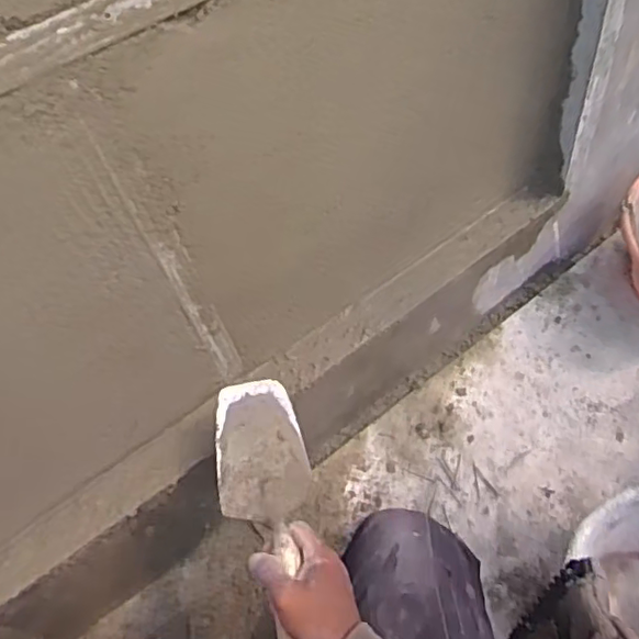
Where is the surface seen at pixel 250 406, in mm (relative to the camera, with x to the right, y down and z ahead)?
(-67, 87, 675)

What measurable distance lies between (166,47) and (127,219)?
5.40 inches

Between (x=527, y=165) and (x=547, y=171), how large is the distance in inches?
1.28

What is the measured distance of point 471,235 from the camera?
0.822 m

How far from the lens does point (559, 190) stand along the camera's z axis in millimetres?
823

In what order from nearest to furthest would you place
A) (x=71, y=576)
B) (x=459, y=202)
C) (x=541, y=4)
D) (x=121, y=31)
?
1. (x=121, y=31)
2. (x=541, y=4)
3. (x=71, y=576)
4. (x=459, y=202)

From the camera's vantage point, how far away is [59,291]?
1.741 feet

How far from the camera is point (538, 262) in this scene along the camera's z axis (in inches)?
36.48

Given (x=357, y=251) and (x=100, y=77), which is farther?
(x=357, y=251)

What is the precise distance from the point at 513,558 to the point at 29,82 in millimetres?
748

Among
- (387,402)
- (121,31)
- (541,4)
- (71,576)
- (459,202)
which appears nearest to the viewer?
(121,31)

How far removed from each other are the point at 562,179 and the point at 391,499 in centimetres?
47.0

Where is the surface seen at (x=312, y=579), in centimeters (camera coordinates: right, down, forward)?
(-0.5, 22.0, 57.2)

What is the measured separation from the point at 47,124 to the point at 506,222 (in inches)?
21.94

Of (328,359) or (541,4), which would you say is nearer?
(541,4)

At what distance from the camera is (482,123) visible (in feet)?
2.445

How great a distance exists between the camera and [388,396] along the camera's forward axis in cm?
90.6

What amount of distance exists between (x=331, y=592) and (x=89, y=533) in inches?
10.96

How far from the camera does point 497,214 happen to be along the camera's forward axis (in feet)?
2.675

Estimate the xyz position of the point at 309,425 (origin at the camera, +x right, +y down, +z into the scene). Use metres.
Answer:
(-0.011, 0.127, 0.802)

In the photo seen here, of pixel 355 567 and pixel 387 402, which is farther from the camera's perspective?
pixel 387 402

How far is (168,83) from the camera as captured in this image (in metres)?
0.469

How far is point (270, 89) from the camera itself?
20.92 inches
